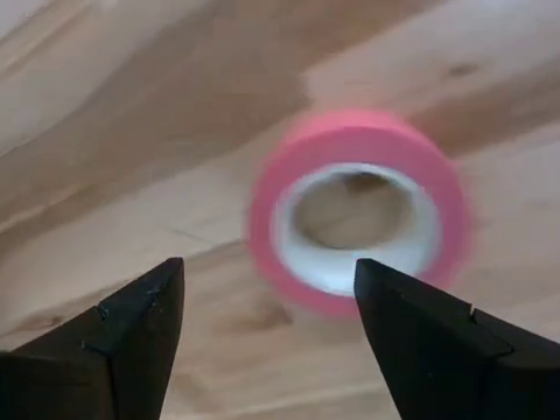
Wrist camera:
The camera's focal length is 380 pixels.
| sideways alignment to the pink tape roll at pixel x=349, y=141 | right: 0.020 m |
